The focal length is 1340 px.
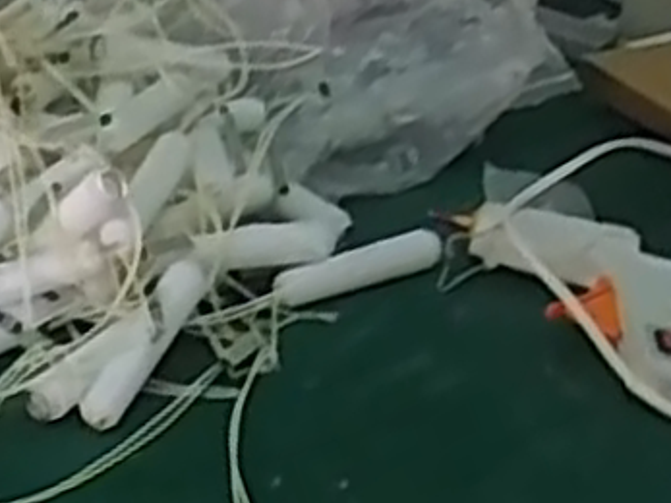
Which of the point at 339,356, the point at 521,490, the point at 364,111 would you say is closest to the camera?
the point at 521,490

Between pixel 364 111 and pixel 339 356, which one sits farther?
pixel 364 111

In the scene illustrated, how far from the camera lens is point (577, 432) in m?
0.597

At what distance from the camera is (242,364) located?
0.611 meters

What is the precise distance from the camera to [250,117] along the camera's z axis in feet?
2.383

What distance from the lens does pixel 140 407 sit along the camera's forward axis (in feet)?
1.889

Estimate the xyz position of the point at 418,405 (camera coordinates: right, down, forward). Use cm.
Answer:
(3.7, 6.9, 60.9)

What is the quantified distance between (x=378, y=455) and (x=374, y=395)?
0.144 ft

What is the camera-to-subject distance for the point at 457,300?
0.686 meters

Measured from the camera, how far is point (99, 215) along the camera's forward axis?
1.935ft

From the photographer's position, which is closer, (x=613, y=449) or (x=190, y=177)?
(x=613, y=449)

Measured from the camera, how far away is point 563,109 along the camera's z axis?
0.903m

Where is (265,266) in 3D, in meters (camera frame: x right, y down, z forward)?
(-0.033, 0.007, 0.638)

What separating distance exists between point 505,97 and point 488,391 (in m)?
0.224

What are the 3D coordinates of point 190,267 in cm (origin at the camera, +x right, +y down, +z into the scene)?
(-6.6, 0.7, 61.0)

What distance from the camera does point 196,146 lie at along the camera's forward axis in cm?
66.6

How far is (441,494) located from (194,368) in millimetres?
126

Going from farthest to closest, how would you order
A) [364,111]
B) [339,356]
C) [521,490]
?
[364,111], [339,356], [521,490]

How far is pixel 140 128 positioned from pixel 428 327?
7.26 inches

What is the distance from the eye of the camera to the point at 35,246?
58.8cm

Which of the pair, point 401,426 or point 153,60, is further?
point 153,60

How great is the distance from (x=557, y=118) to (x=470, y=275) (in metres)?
0.239
